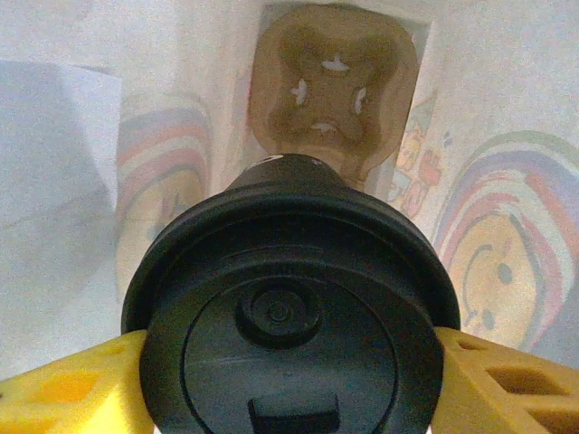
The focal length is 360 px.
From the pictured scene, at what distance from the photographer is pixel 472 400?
67 mm

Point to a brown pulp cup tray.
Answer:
(335, 81)

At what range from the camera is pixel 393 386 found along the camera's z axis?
0.08 m

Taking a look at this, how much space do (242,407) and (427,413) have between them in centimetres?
4.3

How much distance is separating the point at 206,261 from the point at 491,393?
0.191 ft

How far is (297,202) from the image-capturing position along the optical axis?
7.6 cm

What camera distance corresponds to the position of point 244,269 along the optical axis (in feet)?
0.23

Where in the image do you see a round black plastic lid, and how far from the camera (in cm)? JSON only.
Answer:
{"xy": [289, 307], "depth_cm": 7.5}

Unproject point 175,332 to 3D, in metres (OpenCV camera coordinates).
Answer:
(-0.023, 0.024, 0.075)

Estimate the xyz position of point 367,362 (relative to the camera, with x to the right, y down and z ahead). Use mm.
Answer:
(18, 32, 78)

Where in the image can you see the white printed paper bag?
(507,181)

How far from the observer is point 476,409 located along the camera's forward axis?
6.6cm

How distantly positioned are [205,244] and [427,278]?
2.07 inches

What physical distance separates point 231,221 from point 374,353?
0.141 ft

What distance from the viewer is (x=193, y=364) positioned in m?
0.08

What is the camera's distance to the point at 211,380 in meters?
0.08

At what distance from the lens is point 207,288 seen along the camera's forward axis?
7.1 centimetres
